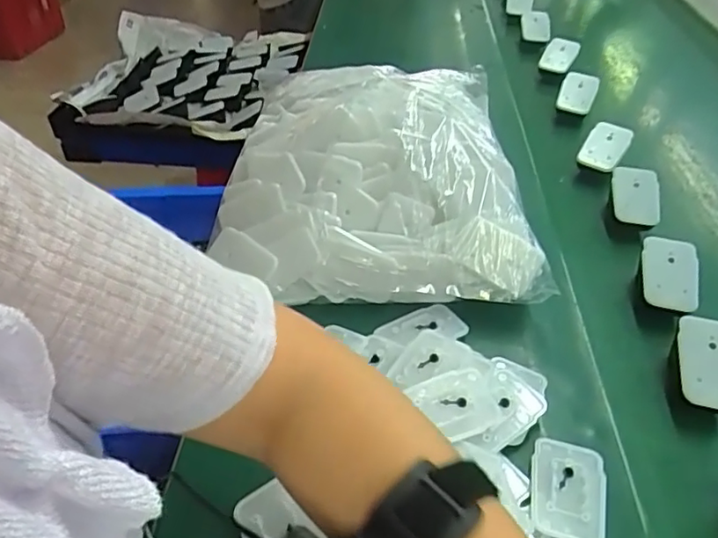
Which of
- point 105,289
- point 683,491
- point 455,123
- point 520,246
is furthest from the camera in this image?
point 455,123

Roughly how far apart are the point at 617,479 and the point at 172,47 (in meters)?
1.143

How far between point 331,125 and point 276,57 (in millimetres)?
742

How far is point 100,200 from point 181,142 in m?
0.799

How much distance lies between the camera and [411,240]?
1.601ft

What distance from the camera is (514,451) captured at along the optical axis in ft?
1.276

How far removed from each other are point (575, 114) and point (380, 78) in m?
0.261

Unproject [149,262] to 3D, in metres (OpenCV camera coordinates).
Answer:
(-0.082, -0.003, 0.231)

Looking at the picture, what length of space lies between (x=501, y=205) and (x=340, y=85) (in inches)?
8.36

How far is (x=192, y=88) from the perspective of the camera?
1.087m

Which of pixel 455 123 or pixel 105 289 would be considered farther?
pixel 455 123

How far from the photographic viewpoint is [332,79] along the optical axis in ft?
1.964

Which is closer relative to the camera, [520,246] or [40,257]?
[40,257]

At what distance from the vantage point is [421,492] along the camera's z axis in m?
0.242

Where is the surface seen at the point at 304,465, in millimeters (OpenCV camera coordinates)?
(-26, 94, 281)

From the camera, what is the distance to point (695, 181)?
0.638 meters

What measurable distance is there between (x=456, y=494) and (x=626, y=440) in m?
0.236

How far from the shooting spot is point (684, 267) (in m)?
0.477

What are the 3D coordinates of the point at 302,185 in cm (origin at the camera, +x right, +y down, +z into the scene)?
(-4.9, -7.1, 50.4)

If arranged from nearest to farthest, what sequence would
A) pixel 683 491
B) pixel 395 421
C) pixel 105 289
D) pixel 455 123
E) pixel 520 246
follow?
pixel 105 289, pixel 395 421, pixel 683 491, pixel 520 246, pixel 455 123

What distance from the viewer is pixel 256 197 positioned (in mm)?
519

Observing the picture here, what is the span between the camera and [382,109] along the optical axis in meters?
0.533

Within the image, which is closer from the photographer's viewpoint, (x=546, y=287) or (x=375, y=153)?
(x=546, y=287)
